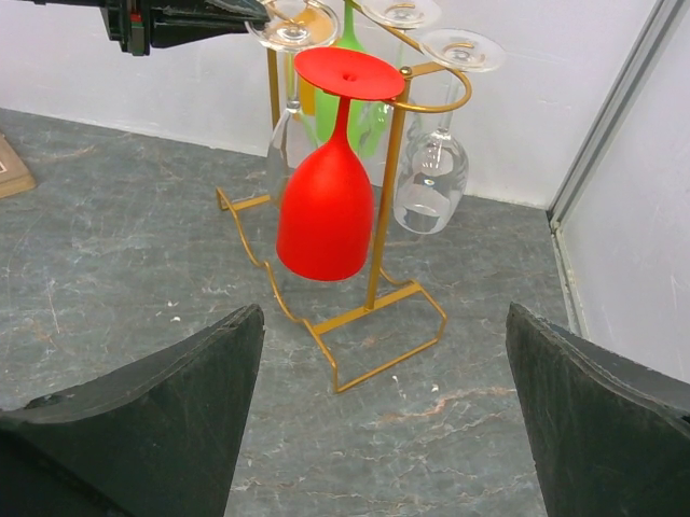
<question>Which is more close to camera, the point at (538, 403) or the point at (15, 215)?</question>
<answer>the point at (538, 403)</answer>
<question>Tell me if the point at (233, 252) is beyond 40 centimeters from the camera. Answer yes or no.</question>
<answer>yes</answer>
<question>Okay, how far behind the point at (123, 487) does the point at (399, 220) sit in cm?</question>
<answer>38.6 centimeters</answer>
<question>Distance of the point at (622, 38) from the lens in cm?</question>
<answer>61.1 centimeters</answer>
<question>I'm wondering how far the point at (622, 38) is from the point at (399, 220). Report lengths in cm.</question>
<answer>45.2 centimeters</answer>
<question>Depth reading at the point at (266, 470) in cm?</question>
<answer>45.6 centimeters</answer>
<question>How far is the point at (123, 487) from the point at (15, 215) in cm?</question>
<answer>72.3 centimeters</answer>
